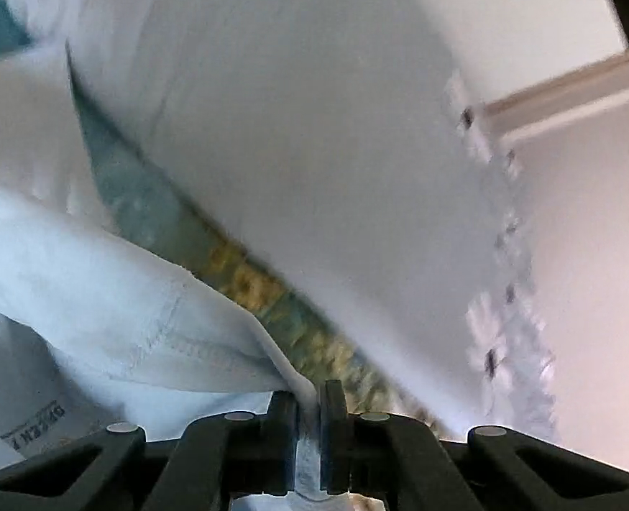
Operator: What's the range from the camera to pixel (x=492, y=236)? Tell me briefly.
Robot: Pixel (x=492, y=236) sits about 110.0cm away.
Operator: Need the farther of pixel (x=356, y=218) and pixel (x=116, y=196) from the camera. Tell me briefly.
Robot: Probably pixel (x=356, y=218).
Operator: What's the depth to pixel (x=583, y=133)? Tell me briefly.
Robot: The depth is 282.3cm.
Operator: whether pixel (x=458, y=16) is farther from the viewer than pixel (x=16, y=83)
Robot: Yes
